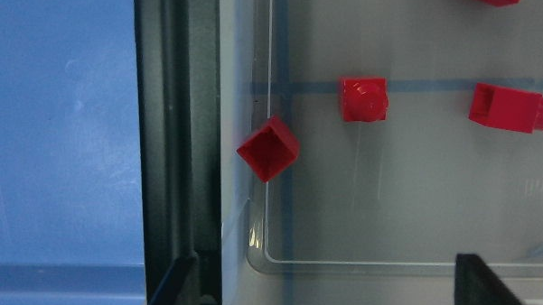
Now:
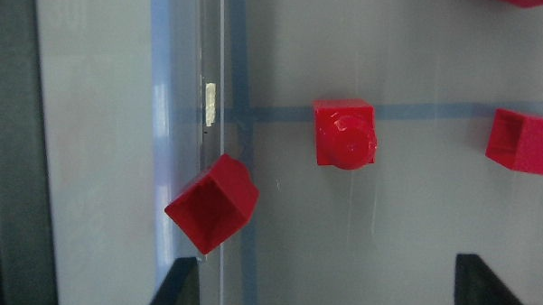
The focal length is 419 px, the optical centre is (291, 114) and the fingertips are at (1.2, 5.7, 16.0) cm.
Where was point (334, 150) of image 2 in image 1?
[357, 108]
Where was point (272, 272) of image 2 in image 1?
[304, 210]
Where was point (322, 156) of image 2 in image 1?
[347, 114]
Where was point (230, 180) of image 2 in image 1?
[281, 131]
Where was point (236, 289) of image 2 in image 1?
[276, 222]
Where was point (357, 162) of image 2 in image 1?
[375, 116]
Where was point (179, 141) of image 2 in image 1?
[240, 106]
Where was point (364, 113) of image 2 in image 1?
[379, 82]
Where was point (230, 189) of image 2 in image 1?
[283, 136]
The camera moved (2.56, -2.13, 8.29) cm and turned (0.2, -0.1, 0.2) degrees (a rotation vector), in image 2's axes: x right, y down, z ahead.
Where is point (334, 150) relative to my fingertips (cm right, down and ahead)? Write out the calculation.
In image 1: (357, 108)
Lens distortion: small
With the camera's turn undone = (357, 108) rotated by (-0.2, 0.1, -0.2) degrees = (358, 109)
Disparity in y = 109 - 150 = -41 px
Pixels from centre = 109 - 114 = -5 px
Depth = (focal length · move down - pixels from centre · move ahead) / disparity = (419 · (-2.13) - (-5) · 8.29) / (-41) = (-892.47 - (-41.45)) / (-41) = -851.02 / (-41) = 20.8 cm
Right of the camera = (x - centre x) · depth / focal length = (334 - 291) · 20.8 / 419 = 2.1 cm
Down from the camera = (y - centre y) · depth / focal length = (150 - 114) · 20.8 / 419 = 1.8 cm
Offset = (right, down, depth) - fingertips = (2.1, 1.8, 20.8) - (1.2, 5.7, 16.0) = (0.9, -3.9, 4.8) cm
Would the fingertips close on that exact spot? no
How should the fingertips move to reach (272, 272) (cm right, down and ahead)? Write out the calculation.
In image 1: (304, 210)
Lens distortion: small
With the camera's turn undone = (304, 210) rotated by (-0.2, 0.1, -0.2) degrees = (305, 211)
Disparity in y = 211 - 272 = -61 px
Pixels from centre = 211 - 114 = 97 px
Depth = (focal length · move down - pixels from centre · move ahead) / disparity = (419 · (-2.13) - 97 · 8.29) / (-61) = (-892.47 - 804.13) / (-61) = -1696.6 / (-61) = 27.8 cm
Right of the camera = (x - centre x) · depth / focal length = (272 - 291) · 27.8 / 419 = -1.3 cm
Down from the camera = (y - centre y) · depth / focal length = (272 - 114) · 27.8 / 419 = 10.5 cm
Offset = (right, down, depth) - fingertips = (-1.3, 10.5, 27.8) - (1.2, 5.7, 16.0) = (-2.5, 4.8, 11.8) cm
Would the fingertips close on that exact spot? no
